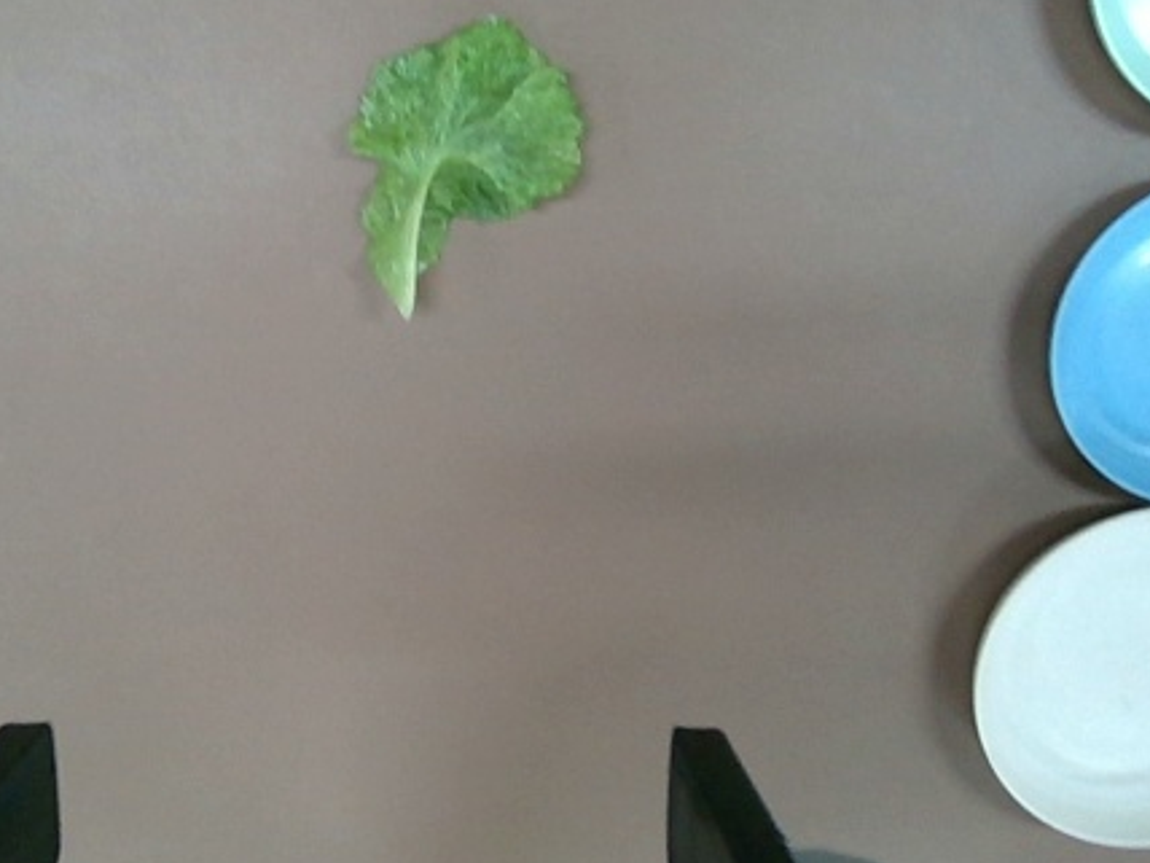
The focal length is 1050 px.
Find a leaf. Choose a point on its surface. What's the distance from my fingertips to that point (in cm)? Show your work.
Where the fingertips would meet: pixel (362, 787), depth ≈ 16.4 cm
Leaf: pixel (468, 127), depth ≈ 59.1 cm
Forward = object depth - fingertip depth = 59.1 - 16.4 = 42.7 cm
Right of the fingertips ≈ 3.4 cm
Down from the fingertips ≈ -21.3 cm
Straight-line distance = √(forward² + right² + down²) = √(42.7² + 3.4² + (-21.3)²) = 47.8 cm
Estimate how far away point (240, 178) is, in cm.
61.6
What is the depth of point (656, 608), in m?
0.662
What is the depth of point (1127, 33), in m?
0.575
